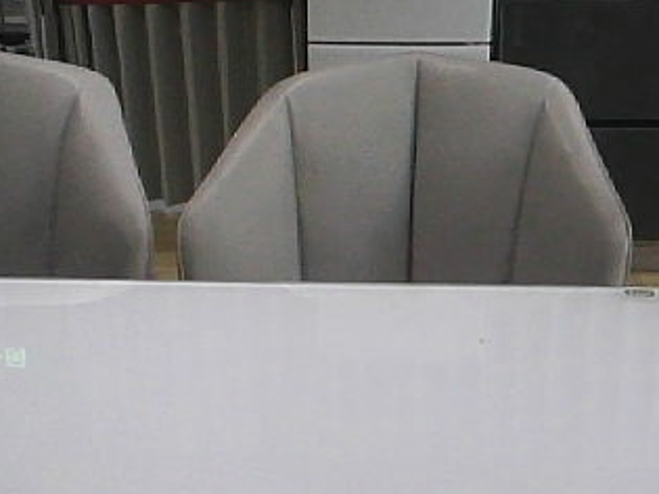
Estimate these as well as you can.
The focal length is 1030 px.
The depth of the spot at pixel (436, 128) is 116.6 cm.
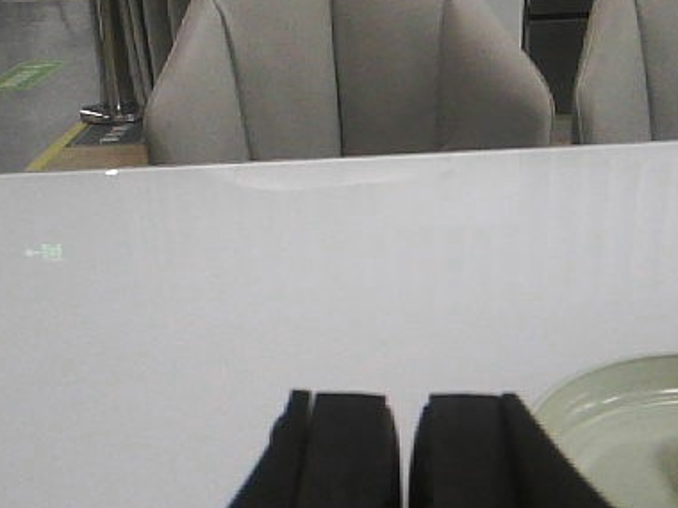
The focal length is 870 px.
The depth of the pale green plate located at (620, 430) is 40.8 cm.
